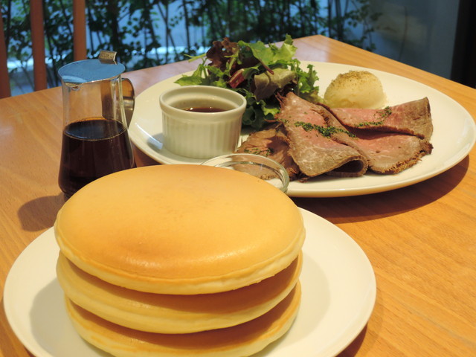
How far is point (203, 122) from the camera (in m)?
0.646
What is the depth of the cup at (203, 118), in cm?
66.5
